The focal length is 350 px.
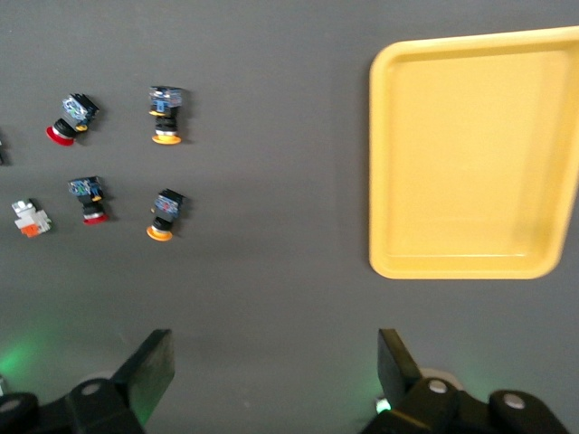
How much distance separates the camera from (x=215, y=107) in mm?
502

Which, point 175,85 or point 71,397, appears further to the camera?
point 175,85

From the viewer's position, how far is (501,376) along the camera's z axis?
62.1 cm

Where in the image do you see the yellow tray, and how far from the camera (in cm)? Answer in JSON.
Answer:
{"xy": [470, 153], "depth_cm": 47.7}

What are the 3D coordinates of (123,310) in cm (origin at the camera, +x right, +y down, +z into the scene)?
(-32.8, 18.0, 67.8)

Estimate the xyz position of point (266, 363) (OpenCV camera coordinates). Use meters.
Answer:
(-0.050, 0.286, 0.684)

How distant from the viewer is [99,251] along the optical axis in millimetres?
631

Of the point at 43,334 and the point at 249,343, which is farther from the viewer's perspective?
the point at 43,334

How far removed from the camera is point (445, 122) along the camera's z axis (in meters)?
0.47

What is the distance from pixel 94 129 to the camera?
54.1 centimetres

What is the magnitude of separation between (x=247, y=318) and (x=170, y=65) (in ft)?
1.44

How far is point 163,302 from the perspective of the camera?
2.153 feet

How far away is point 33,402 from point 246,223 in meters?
0.47

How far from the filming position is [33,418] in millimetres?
97

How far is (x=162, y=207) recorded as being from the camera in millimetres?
547

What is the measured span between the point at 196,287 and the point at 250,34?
42.4 centimetres

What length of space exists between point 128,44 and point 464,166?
19.62 inches

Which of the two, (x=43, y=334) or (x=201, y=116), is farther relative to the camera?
(x=43, y=334)
